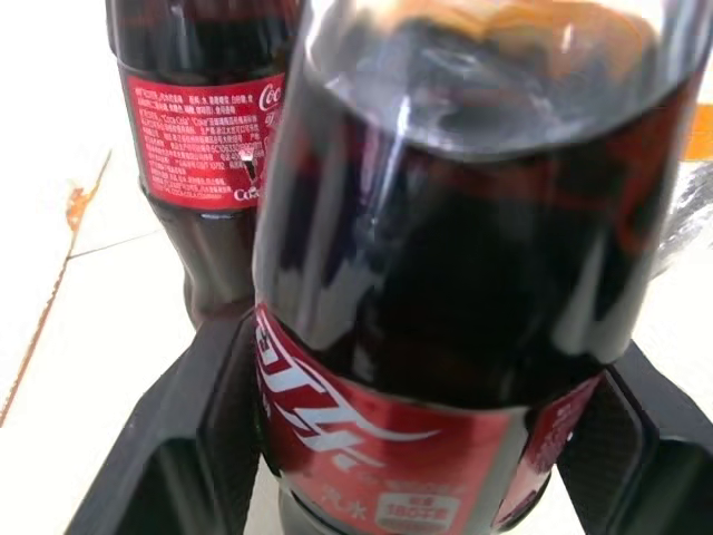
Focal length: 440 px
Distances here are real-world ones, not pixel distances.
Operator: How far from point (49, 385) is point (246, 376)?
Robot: 161 millimeters
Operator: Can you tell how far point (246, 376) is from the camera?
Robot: 68 millimeters
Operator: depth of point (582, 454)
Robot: 68 millimeters
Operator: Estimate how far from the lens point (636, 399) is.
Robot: 62 millimeters
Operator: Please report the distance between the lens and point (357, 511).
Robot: 62 millimeters
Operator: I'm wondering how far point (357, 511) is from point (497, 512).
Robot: 21 millimeters
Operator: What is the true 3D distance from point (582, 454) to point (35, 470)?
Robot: 182 millimeters
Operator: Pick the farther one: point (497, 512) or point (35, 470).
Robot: point (35, 470)
